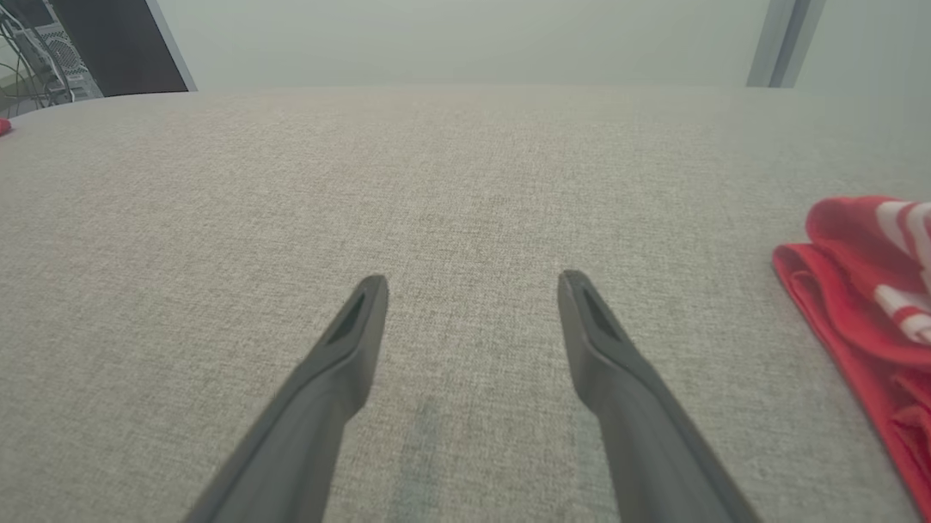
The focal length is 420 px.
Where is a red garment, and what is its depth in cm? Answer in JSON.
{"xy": [901, 283], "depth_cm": 12.6}
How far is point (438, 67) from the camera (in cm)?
69.8
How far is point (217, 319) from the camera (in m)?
0.167
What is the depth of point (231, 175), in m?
0.254
